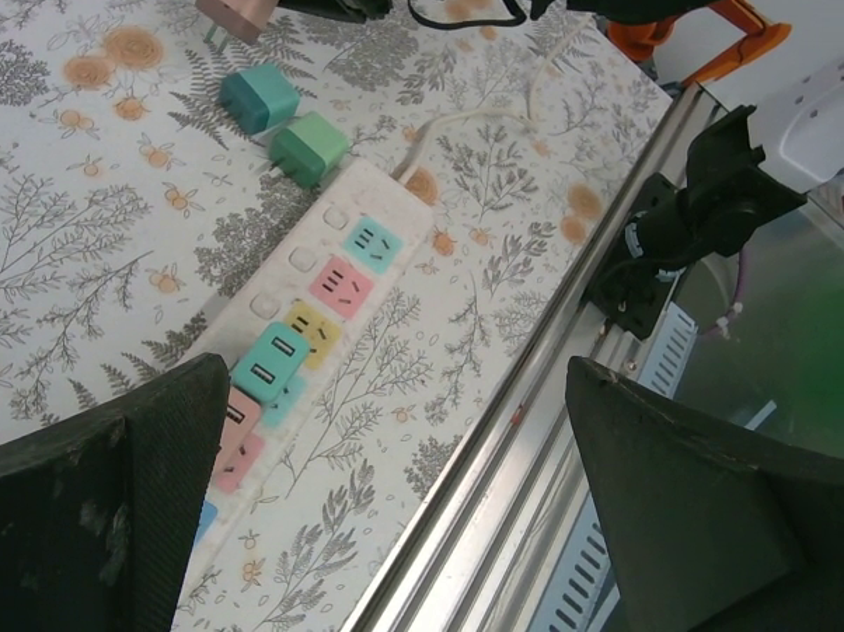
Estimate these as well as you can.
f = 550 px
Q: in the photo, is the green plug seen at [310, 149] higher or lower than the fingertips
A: higher
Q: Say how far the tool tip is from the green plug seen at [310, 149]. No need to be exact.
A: 29 cm
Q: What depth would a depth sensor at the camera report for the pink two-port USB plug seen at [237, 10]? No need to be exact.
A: 37 cm
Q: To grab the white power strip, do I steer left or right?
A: left
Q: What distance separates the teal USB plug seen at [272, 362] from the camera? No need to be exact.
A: 28 cm
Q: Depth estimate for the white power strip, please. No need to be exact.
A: 36 cm
